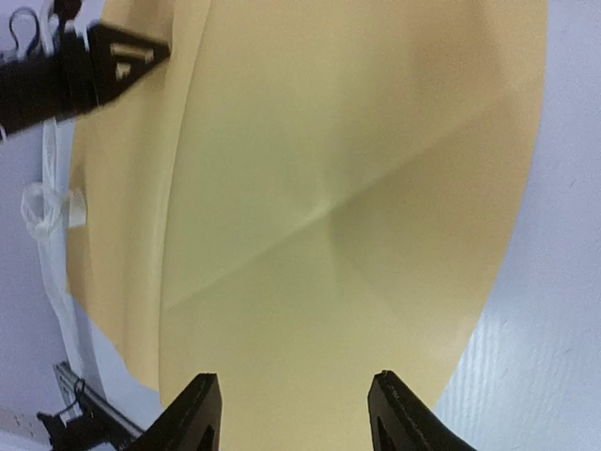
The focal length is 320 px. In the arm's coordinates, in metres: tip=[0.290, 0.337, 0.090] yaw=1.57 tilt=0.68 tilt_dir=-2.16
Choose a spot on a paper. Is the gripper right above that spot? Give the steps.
Paper: at (303, 192)
Going straight down, the gripper lands at: (392, 302)
Offset right in the picture: about -0.056 m
Offset up in the picture: about 0.061 m
Picture right, in the arm's axes = (cos(yaw), sin(yaw)) = (cos(1.57), sin(1.57)) = (0.001, 1.000)
Picture up, in the arm's axes = (-sin(yaw), cos(yaw)) = (-1.000, 0.001)
Move = offset right * picture right + offset up * picture up = -0.056 * (0.001, 1.000) + 0.061 * (-1.000, 0.001) = (-0.061, -0.056) m
Target = tip + move = (0.290, 0.337) + (-0.061, -0.056) = (0.229, 0.281) m
Length of the move = sqrt((-0.061)^2 + (-0.056)^2) = 0.083 m
Lined up (within 0.02 m)? 0.083 >= 0.02, so no
